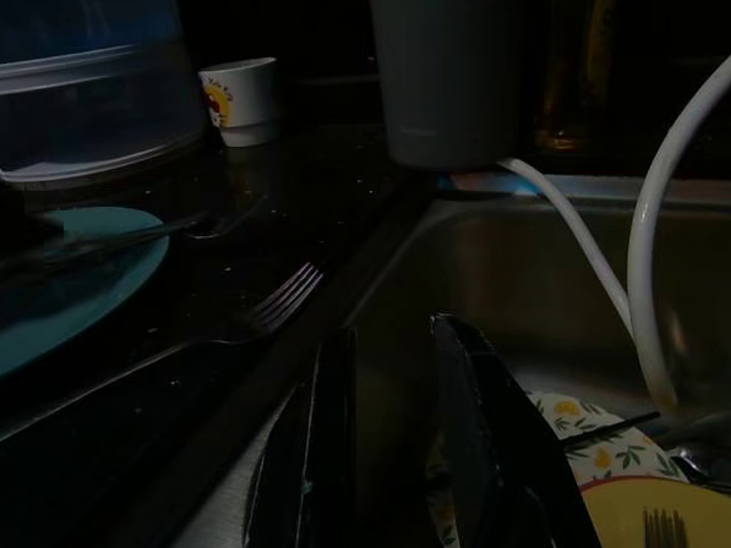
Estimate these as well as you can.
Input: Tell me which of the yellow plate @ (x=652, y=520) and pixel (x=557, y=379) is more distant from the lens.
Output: pixel (x=557, y=379)
